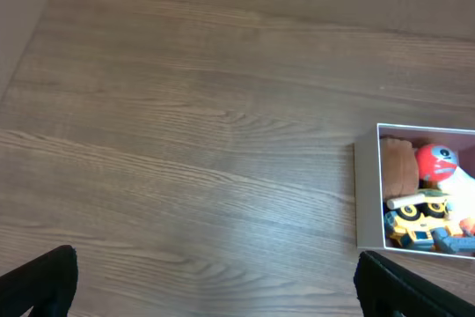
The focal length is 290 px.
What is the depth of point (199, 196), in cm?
52.2
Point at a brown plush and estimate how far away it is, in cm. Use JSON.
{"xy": [399, 167], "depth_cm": 44.1}
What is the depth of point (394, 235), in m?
0.445
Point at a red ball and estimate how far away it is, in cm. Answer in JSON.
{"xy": [437, 158], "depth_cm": 43.0}
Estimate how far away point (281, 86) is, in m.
0.581
